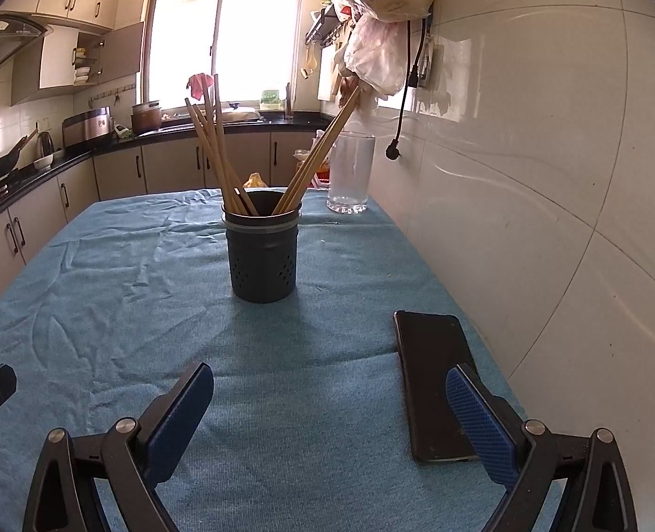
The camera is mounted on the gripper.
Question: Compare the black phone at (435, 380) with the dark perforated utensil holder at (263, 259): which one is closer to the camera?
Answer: black phone

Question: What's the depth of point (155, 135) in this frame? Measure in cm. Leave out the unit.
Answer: 122.5

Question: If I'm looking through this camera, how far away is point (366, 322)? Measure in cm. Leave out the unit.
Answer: 28.7

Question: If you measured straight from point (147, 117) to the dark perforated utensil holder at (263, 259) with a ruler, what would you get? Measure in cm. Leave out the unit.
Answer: 185.5

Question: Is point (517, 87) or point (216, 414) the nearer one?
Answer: point (216, 414)

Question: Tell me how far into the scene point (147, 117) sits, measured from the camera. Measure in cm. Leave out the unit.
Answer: 140.6

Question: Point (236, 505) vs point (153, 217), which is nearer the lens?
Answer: point (236, 505)

